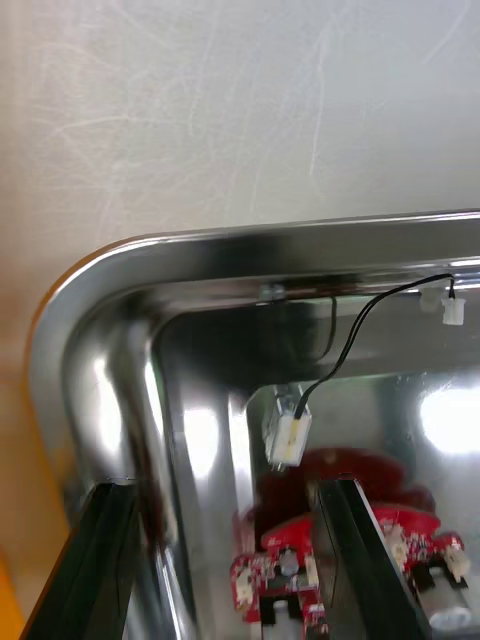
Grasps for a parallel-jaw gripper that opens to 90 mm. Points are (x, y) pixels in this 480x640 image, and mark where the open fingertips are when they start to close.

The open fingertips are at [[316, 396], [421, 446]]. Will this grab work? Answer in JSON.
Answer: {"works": false, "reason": "finger_hits_object"}

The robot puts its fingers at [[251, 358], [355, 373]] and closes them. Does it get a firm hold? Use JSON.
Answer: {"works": false, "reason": "misses"}

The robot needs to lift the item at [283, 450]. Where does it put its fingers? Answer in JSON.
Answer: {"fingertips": [[237, 420], [332, 426]]}

